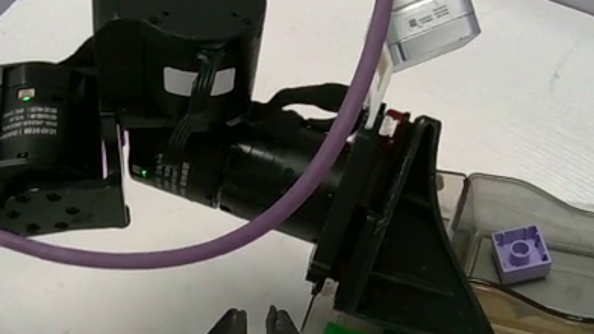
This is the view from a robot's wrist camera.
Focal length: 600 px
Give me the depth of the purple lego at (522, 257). roughly 402 mm
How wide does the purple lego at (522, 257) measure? roughly 35 mm
